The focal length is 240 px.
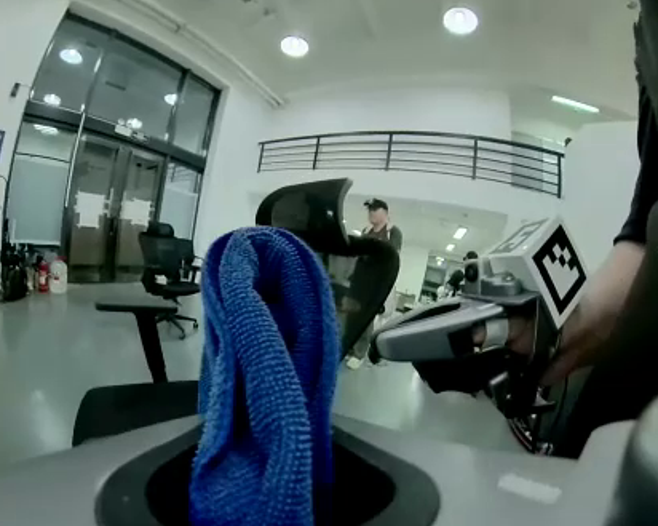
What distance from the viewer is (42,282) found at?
170.9 cm

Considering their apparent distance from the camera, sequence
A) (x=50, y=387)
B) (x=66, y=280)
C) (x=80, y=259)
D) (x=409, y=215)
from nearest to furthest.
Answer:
(x=50, y=387) < (x=66, y=280) < (x=80, y=259) < (x=409, y=215)

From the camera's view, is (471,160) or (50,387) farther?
(471,160)

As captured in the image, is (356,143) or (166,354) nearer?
(166,354)

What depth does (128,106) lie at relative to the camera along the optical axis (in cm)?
276.2

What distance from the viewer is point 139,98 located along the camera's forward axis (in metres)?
2.912

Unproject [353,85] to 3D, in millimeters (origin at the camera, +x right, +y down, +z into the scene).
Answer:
(678, -3661, 4646)

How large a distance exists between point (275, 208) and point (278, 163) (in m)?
5.037

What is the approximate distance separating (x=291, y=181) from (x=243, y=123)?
1.733 m

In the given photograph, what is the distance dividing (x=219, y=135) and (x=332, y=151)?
2.273 m

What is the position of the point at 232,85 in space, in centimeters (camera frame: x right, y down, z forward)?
(-178.4, -383.9, 431.8)

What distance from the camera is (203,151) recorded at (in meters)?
4.344

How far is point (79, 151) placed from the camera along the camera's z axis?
2201 millimetres

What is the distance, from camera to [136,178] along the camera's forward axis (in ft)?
10.350

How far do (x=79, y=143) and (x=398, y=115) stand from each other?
528.8 centimetres

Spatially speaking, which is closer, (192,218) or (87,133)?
(87,133)

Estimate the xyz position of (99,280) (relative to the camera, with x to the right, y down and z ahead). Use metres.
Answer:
(-3.609, 0.173, 2.740)

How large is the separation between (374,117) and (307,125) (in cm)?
141.0

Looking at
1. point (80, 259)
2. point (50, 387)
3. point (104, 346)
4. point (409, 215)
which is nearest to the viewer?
point (50, 387)

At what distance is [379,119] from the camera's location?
14.544ft

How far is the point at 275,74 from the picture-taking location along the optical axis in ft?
14.832

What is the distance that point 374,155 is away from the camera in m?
4.434

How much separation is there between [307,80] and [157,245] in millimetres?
4740
